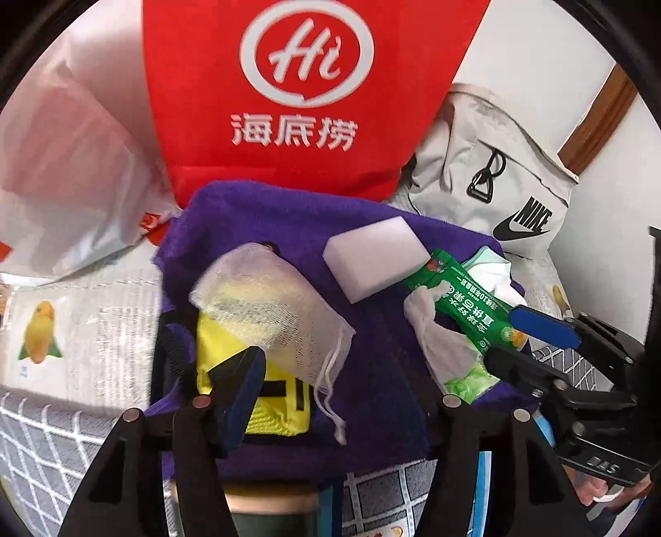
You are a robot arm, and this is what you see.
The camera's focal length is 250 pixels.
Q: To reach the grey Nike bag near column 483, row 176 from the image centre, should the gripper move away from or towards the image's right edge?
A: towards
Q: A hand reaching in from which edge of the photo is more likely to knock the purple towel near column 228, row 215, right or left?
A: left
